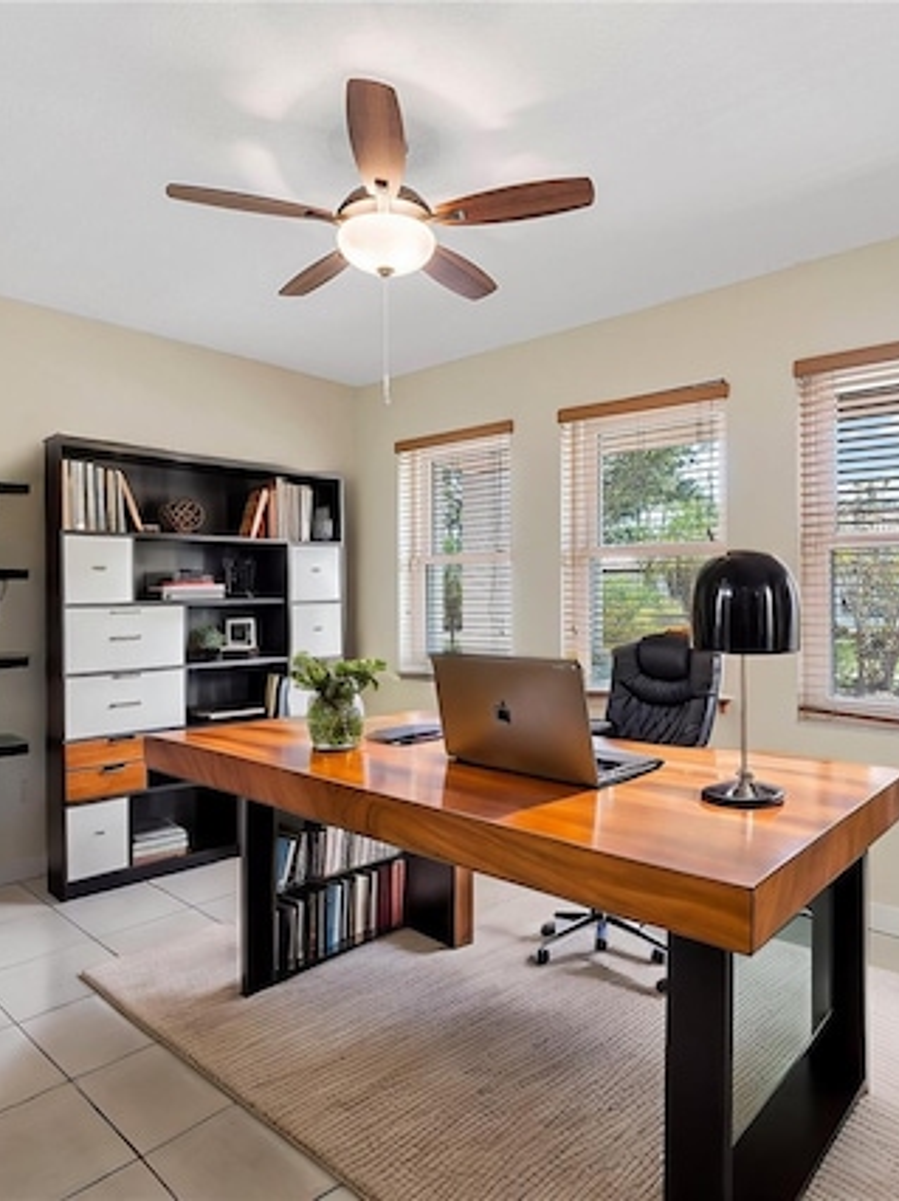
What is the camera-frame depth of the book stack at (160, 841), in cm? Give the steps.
Edges: (131, 850), (189, 837)
Physical size across the line of sight ≈ 27.8 cm
Size in the image = √((189 − 131)² + (850 − 837)²) = 59 px
Focal length ≈ 820 px
Depth = focal length × physical size ÷ size in the image = 820 × 27.8 ÷ 59 = 386.4 cm
